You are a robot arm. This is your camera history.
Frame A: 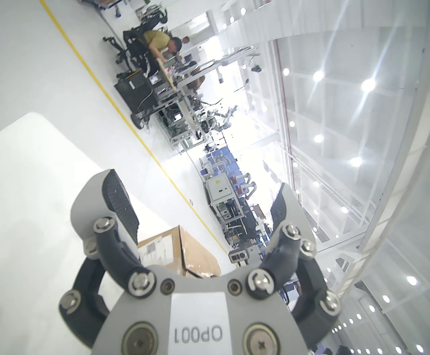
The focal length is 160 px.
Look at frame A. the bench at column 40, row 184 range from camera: 0.30 m
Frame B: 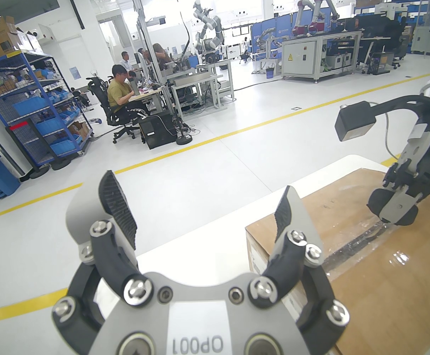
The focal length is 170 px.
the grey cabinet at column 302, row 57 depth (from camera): 3.71 m
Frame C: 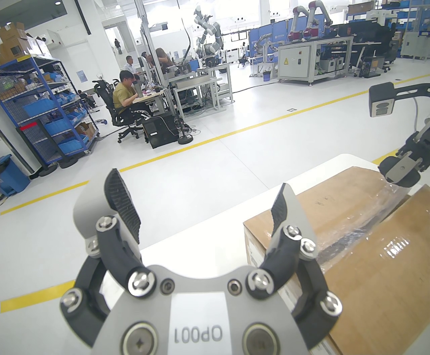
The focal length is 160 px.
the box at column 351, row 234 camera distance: 0.24 m
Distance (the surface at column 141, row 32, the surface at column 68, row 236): 3.82 m
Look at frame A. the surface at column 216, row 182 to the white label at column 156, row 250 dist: 5.08 m
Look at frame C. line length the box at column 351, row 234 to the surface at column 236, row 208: 0.33 m
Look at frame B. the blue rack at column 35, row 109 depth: 2.19 m
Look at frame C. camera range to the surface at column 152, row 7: 4.53 m
